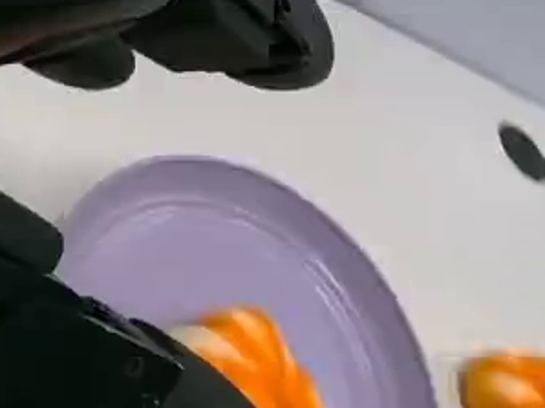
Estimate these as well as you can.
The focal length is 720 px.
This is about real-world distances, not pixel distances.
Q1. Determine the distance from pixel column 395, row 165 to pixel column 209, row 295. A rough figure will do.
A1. 21 cm

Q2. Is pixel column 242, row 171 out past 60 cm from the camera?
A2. no

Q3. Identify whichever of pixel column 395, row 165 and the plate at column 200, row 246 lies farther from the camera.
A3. pixel column 395, row 165

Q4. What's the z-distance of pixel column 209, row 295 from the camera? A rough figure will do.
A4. 33 cm

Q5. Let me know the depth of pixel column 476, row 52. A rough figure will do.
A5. 62 cm

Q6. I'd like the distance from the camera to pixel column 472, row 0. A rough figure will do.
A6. 57 cm

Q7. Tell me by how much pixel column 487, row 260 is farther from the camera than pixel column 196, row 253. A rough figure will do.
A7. 16 cm

